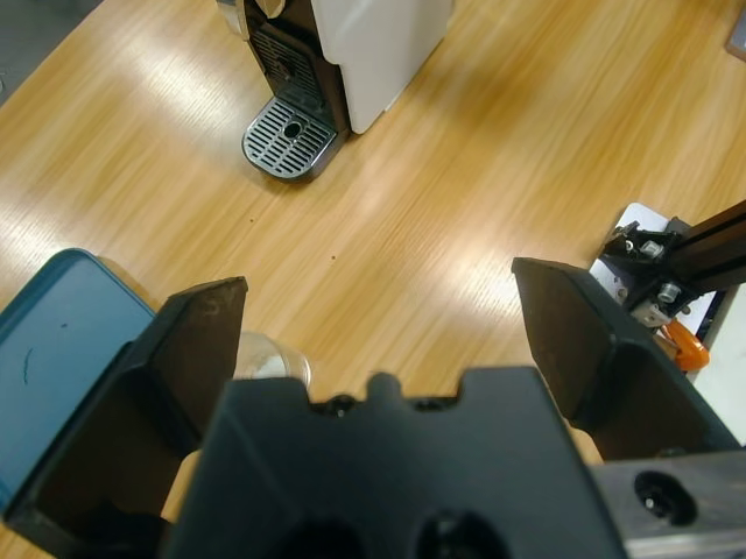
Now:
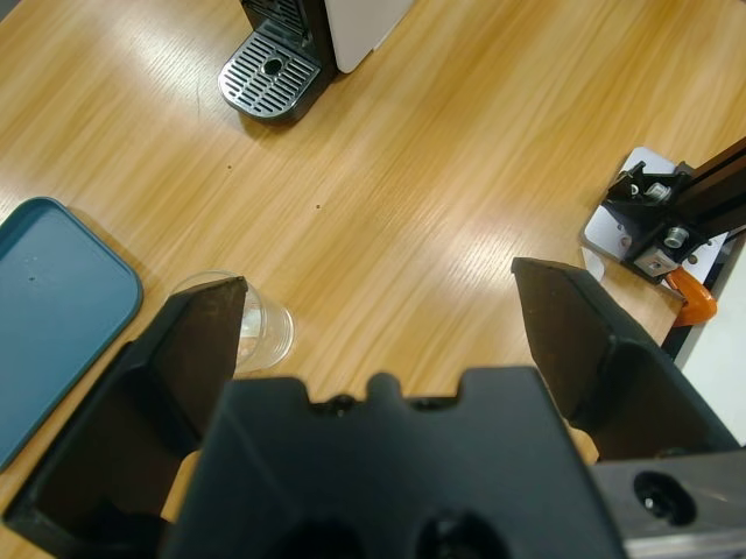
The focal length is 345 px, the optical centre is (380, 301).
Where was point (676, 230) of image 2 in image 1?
[669, 286]
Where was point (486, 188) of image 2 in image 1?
[490, 240]
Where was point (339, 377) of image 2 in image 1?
hidden
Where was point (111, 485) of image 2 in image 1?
on the gripper
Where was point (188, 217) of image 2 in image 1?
[212, 267]
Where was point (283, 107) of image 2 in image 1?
[302, 168]
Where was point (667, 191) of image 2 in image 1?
[660, 249]
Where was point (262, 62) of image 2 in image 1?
[283, 125]
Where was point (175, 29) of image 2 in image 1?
[199, 89]
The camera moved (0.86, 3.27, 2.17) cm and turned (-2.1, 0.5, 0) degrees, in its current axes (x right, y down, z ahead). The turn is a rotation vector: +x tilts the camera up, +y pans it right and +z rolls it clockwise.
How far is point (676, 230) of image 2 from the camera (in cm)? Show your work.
In image 1: (669, 286)
Lens distortion: small
With the camera's turn undone = (669, 286) rotated by (2.1, -0.5, 0) degrees = (665, 273)
Disparity in y = 273 − 230 = 43 px
Pixels from centre = 273 − 301 = -28 px
Depth = (focal length × move down − pixels from centre × move ahead) / disparity = (345 × 3.27 − (-28) × 2.17) / 43 = (1128.15 − (-60.76)) / 43 = 1188.91 / 43 = 27.6 cm
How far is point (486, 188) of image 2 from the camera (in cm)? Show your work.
In image 1: (490, 240)
Lens distortion: small
With the camera's turn undone = (490, 240) rotated by (2.1, -0.5, 0) degrees = (487, 227)
Disparity in y = 227 − 188 = 39 px
Pixels from centre = 227 − 301 = -74 px
Depth = (focal length × move down − pixels from centre × move ahead) / disparity = (345 × 3.27 − (-74) × 2.17) / 39 = (1128.15 − (-160.58)) / 39 = 1288.73 / 39 = 33.0 cm
